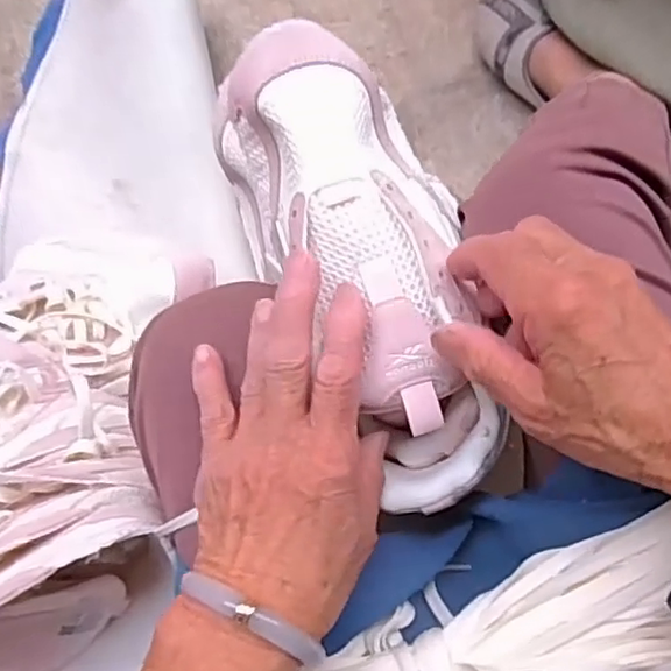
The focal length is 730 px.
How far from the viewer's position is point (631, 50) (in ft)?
1.916

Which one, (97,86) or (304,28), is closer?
(304,28)

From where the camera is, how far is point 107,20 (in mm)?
799

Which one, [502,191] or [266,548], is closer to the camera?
[266,548]

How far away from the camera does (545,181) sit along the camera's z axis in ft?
1.165

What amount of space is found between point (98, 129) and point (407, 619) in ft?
2.066

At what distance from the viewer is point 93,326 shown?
614 millimetres

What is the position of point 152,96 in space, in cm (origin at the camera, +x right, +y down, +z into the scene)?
(-18.3, -24.0, 80.3)

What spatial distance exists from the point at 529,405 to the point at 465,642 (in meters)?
0.127

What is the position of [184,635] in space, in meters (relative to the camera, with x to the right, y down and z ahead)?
(-0.057, 0.115, 0.277)

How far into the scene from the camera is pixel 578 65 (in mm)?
673

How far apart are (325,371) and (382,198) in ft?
0.278

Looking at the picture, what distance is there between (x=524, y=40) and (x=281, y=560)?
24.16 inches

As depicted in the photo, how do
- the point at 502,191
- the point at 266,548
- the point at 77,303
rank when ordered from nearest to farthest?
the point at 266,548, the point at 502,191, the point at 77,303

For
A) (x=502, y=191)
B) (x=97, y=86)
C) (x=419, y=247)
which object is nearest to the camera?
(x=419, y=247)

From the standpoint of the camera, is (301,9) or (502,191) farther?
(301,9)

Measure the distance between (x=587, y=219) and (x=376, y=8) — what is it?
1.849ft

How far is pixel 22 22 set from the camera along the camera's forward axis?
3.069ft

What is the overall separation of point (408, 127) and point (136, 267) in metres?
0.337

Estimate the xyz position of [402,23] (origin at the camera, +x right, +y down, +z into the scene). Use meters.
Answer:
(0.075, -0.327, 0.816)

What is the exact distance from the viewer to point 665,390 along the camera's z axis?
0.810 ft

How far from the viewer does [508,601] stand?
0.331m

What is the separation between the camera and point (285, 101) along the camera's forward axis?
0.346m
